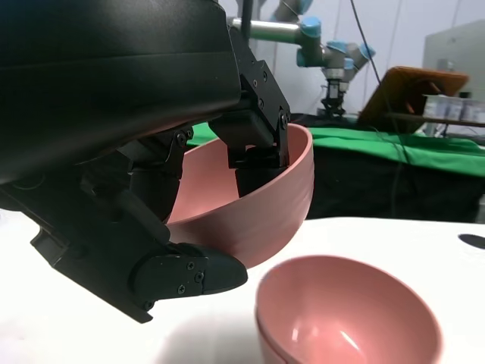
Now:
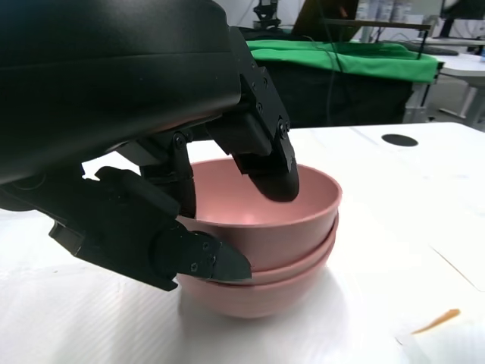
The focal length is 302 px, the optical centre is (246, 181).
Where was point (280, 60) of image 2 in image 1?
[346, 149]
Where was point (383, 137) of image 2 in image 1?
[460, 236]
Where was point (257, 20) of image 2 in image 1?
[322, 108]
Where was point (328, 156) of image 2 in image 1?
[399, 251]
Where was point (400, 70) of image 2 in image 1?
[473, 166]
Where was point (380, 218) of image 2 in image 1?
[466, 333]
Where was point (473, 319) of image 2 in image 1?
out of view
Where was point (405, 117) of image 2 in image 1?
[479, 216]
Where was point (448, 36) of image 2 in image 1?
out of view
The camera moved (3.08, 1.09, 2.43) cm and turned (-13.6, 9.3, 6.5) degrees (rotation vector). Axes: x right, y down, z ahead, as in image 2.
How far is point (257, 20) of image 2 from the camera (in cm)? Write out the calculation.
Match in image 1: (322, 108)
Lens distortion: small
Corrected for the turn = (322, 108) rotated by (13.6, -9.3, -6.5) degrees = (263, 23)
Disparity in x = 263 - 257 = 6 px, too small to triangulate
Estimated depth ~ 127.1 cm
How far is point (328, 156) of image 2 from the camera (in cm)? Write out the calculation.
Match in image 1: (399, 251)
Lens distortion: small
Corrected for the turn = (399, 251) rotated by (13.6, -9.3, -6.5) degrees = (342, 162)
Disparity in x = 342 - 328 = 14 px
Pixels from centre = 342 - 246 = 96 px
Depth = (focal length * move right - pixels from centre * move ahead) / disparity = (302 * 3.08 - 96 * 2.43) / 14 = (930.16 - 233.28) / 14 = 696.88 / 14 = 49.8 cm
